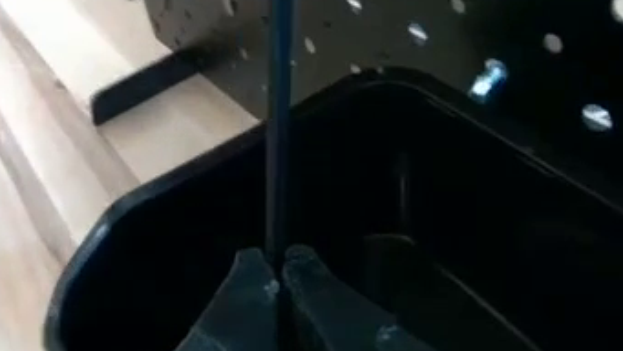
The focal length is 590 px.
Q: What depth does the camera see the peg board at (543,2) at (cm)? A rough figure will do.
A: 13
Q: depth check: pixel (234,304) beyond the small black cup at (179,276)? Yes or no?
A: No.
Q: Is pixel (616,202) in front of pixel (150,170), as seen from the camera? Yes or no?
A: Yes.
Q: What depth would a depth sensor at the camera report for pixel (223,66) (cm)? A rough figure will do.
A: 29
